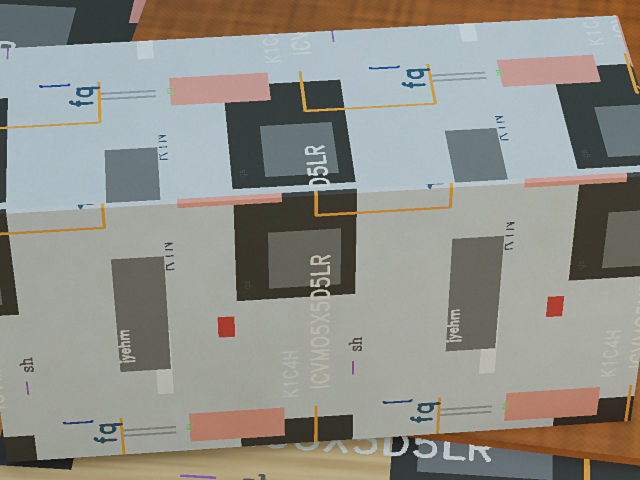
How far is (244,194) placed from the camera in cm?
54.8

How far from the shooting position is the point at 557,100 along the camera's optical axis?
0.574 metres

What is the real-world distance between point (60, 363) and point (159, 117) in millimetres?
69

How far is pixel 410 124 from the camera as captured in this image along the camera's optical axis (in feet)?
1.861

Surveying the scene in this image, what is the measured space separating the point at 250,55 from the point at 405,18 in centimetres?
16.9

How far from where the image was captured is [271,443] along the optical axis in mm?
610

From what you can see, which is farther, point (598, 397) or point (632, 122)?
point (598, 397)

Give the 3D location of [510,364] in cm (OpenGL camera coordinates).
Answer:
(5.0, -3.3, -59.7)

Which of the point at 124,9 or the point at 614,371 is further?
the point at 124,9

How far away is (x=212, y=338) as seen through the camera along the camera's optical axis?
580mm

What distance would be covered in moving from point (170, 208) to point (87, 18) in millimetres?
219

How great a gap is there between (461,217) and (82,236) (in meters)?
0.094

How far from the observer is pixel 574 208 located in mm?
560

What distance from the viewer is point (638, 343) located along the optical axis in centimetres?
59.6

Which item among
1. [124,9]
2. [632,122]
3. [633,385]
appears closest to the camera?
[632,122]

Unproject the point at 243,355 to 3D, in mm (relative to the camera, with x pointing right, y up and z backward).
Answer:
(-20, -30, -585)

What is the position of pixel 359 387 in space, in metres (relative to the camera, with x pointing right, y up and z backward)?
(0.010, -0.039, -0.598)

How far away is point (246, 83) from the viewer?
57.9cm

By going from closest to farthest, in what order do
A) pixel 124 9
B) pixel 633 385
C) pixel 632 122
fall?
pixel 632 122 → pixel 633 385 → pixel 124 9

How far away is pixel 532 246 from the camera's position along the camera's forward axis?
1.862 ft

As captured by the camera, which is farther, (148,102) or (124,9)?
(124,9)

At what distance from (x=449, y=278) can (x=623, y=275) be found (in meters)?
0.045

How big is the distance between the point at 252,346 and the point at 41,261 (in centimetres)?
6.2
